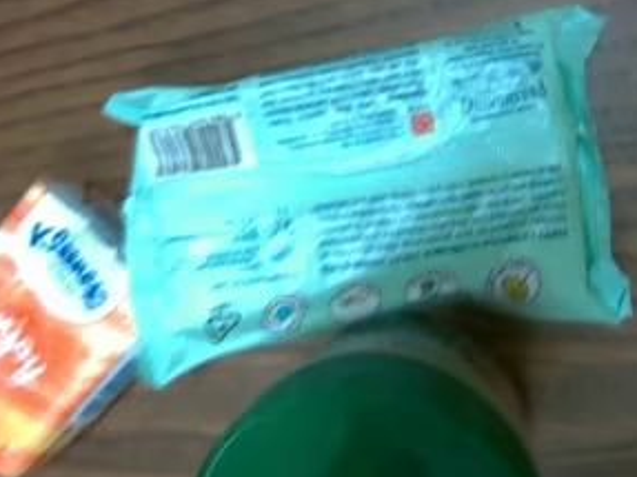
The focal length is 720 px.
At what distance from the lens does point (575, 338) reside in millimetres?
192

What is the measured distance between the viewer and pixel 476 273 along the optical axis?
0.552 feet

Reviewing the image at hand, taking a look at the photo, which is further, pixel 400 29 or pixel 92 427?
pixel 92 427

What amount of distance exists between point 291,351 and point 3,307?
0.08 meters

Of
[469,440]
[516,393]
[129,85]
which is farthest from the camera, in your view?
[129,85]

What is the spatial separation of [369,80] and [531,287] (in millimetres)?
63

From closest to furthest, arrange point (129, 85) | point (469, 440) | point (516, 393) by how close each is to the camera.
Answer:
point (469, 440)
point (516, 393)
point (129, 85)

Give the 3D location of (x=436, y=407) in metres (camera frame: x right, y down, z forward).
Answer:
(0.018, 0.025, 0.107)

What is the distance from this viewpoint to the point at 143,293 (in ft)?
0.63

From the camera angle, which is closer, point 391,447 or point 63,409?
point 391,447

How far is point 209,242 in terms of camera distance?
186mm

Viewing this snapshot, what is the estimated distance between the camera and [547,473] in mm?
195

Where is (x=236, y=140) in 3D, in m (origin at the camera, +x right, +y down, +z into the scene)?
(-0.021, -0.025, 0.185)

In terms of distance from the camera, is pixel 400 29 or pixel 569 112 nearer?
pixel 569 112

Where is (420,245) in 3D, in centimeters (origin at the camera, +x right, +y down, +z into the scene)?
(2.5, 0.2, 17.4)

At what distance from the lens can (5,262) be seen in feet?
0.66

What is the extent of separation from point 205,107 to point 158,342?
0.205ft

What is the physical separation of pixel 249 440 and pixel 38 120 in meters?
0.15

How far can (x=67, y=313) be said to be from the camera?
19.9 centimetres

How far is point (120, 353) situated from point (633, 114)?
15.1cm

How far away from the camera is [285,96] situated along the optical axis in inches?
7.13

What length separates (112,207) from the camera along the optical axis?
0.22 m

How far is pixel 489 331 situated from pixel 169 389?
0.320ft
